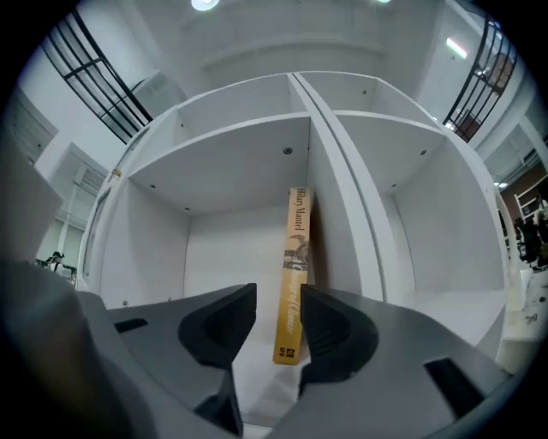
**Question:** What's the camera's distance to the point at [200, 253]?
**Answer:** Around 36.1 cm.

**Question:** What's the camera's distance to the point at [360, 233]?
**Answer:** Around 8.3 cm.

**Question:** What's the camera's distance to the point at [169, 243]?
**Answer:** Around 31.1 cm.

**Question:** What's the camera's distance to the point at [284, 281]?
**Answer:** Around 15.0 cm.

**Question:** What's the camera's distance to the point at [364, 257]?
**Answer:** Around 7.6 cm.

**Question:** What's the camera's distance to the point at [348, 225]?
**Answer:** Around 9.1 cm.

